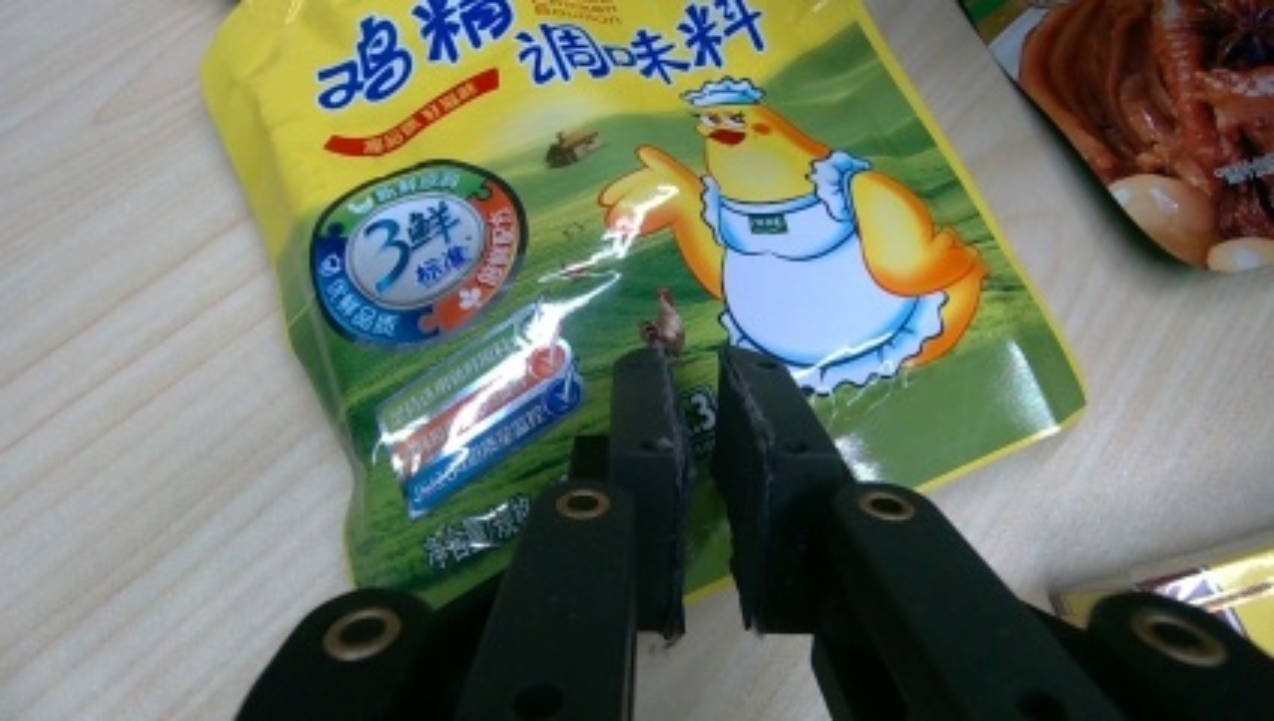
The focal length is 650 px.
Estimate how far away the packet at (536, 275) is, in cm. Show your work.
Real size ~ 14.2 cm
Opposite edges: (297, 350), (948, 149)
Apparent size = sqrt((948 - 297)**2 + (350 - 149)**2) = 681 px
Distance = focal length * real size / apparent size = 650 * 14.2 / 681 = 13.6 cm
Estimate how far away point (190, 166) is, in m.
0.155
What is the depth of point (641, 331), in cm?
11.3
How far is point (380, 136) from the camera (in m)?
0.135
